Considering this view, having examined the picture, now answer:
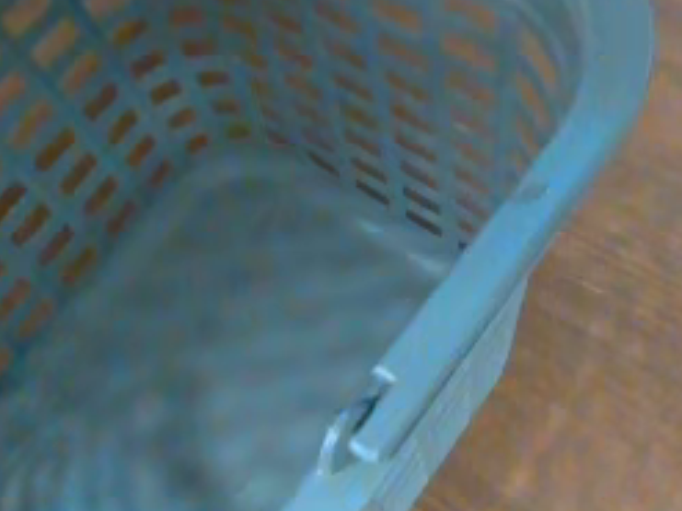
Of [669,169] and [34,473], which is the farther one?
[669,169]

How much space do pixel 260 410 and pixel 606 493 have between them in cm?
19.1

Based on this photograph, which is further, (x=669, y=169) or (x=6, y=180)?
(x=669, y=169)

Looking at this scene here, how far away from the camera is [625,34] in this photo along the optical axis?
248 millimetres

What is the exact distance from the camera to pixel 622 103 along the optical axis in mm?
239

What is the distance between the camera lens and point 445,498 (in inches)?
18.99

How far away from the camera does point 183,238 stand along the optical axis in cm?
54.2

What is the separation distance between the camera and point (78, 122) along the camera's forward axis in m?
0.478

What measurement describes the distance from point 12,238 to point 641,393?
0.346 m

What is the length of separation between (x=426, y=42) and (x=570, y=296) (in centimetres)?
22.2

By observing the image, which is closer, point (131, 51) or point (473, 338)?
point (473, 338)

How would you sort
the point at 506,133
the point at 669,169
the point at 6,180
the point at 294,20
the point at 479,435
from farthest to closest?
the point at 669,169, the point at 479,435, the point at 6,180, the point at 294,20, the point at 506,133

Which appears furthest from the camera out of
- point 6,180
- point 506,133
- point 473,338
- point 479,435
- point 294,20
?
point 479,435

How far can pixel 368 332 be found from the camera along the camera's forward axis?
19.61 inches

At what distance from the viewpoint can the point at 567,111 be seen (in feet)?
0.804

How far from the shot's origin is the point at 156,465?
0.490m

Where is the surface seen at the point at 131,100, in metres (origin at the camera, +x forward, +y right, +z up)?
(0.497, -0.111, 0.082)

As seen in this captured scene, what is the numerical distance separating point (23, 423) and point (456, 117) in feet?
0.982

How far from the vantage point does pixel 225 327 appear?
0.515 metres

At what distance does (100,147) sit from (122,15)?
0.248 ft

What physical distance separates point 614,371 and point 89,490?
0.963ft

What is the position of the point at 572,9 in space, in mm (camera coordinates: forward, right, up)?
(261, 68, 72)

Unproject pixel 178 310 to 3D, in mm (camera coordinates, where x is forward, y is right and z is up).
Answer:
(523, -92, -32)
